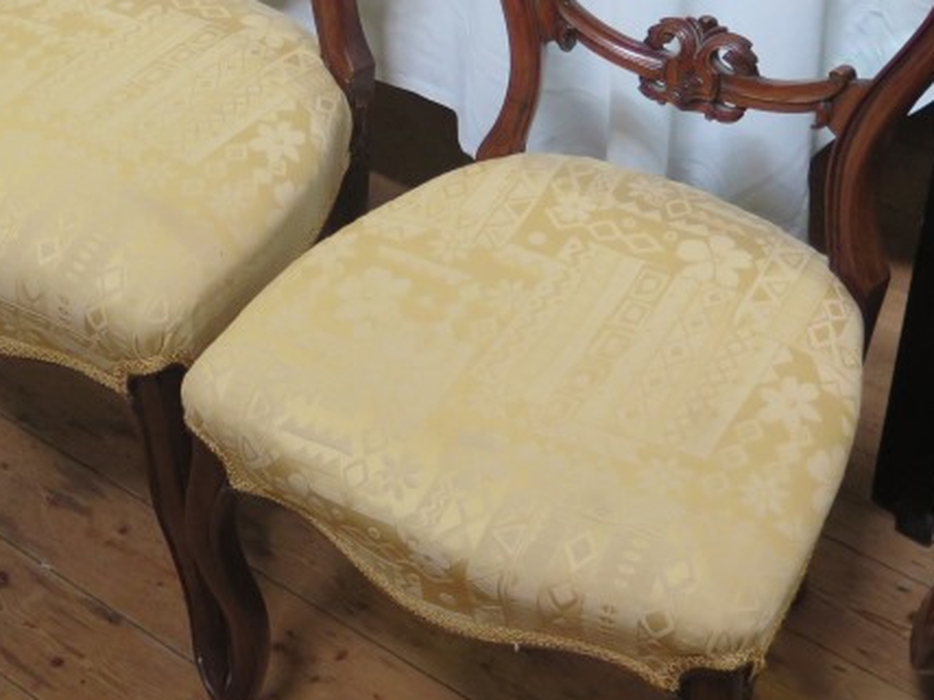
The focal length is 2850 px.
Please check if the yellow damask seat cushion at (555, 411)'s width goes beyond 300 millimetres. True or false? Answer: True
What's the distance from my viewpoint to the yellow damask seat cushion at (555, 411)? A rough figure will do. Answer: 196 centimetres
